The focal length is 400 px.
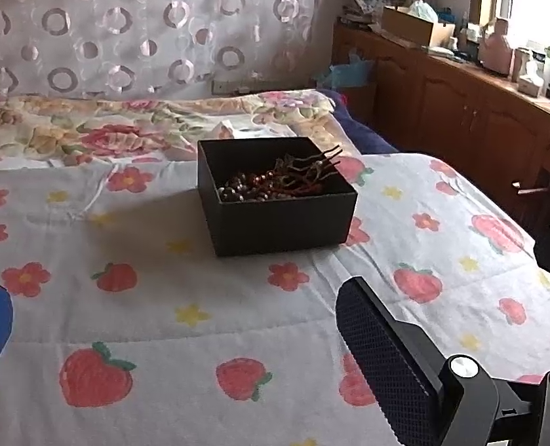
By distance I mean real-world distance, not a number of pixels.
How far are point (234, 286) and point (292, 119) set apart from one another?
1119 mm

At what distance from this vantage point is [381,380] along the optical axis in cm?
9.3

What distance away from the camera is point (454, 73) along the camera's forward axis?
4.957 feet

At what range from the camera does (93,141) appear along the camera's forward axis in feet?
3.60

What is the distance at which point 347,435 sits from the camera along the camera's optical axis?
229 mm

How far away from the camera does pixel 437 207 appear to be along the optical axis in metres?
0.47

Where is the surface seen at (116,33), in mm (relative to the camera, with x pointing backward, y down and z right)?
(-1795, -978, -789)

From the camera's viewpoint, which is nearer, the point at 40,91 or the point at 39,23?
the point at 39,23

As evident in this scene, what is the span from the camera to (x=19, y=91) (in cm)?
174.2

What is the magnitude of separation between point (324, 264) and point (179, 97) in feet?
6.56

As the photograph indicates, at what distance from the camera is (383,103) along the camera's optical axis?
78.08 inches

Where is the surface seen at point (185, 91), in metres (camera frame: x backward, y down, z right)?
(-2.127, -0.735, -0.488)

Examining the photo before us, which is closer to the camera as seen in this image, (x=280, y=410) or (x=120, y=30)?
(x=280, y=410)

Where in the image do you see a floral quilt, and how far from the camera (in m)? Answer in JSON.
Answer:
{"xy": [136, 124], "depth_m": 1.236}

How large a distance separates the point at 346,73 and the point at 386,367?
2.02 metres

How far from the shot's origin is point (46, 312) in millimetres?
265

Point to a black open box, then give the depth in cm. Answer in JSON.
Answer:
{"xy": [276, 213], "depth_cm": 34.2}

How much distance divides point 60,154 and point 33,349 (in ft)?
2.98

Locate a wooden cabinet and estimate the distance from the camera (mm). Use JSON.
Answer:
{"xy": [503, 105], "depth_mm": 1313}

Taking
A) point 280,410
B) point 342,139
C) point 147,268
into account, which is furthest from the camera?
point 342,139
